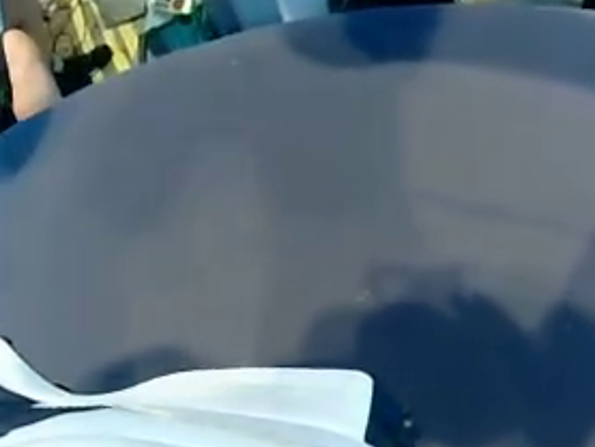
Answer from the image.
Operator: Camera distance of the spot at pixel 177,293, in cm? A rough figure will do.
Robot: ~37 cm
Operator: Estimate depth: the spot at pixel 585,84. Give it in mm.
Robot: ~354 mm
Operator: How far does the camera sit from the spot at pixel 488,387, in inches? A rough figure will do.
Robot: ~12 in
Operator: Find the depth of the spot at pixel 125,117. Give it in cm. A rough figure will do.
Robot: ~44 cm
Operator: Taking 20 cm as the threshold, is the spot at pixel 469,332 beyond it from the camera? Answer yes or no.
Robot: Yes
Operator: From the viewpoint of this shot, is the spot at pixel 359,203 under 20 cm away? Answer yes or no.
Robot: No
